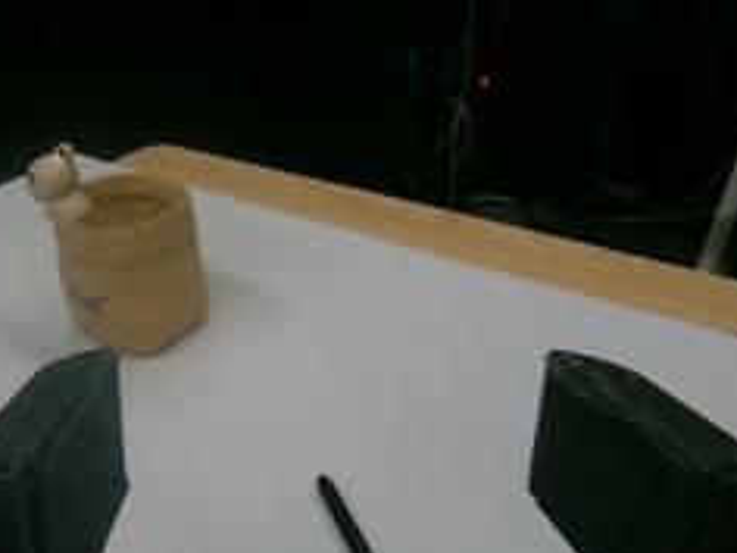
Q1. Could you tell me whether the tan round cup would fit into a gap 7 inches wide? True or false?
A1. True.

